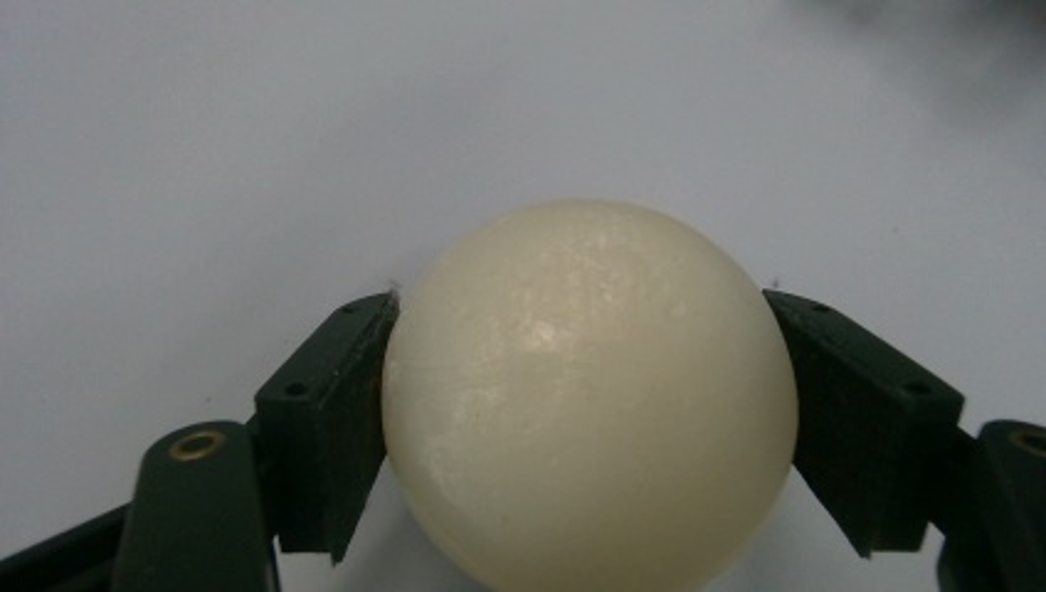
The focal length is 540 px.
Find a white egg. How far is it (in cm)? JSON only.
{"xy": [590, 413], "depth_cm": 7.1}
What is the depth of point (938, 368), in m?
0.124
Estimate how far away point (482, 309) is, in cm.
7.9
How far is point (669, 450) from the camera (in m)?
0.071
